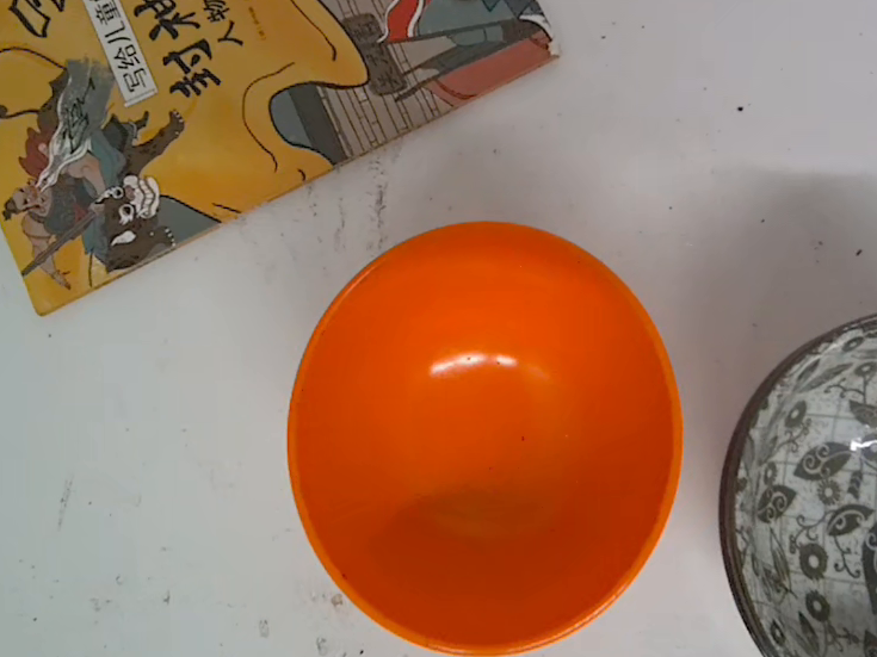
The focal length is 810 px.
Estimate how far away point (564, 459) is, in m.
0.269
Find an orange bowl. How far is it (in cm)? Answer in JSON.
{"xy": [488, 411], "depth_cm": 27.9}
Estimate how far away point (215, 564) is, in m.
0.295
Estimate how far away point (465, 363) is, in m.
0.279
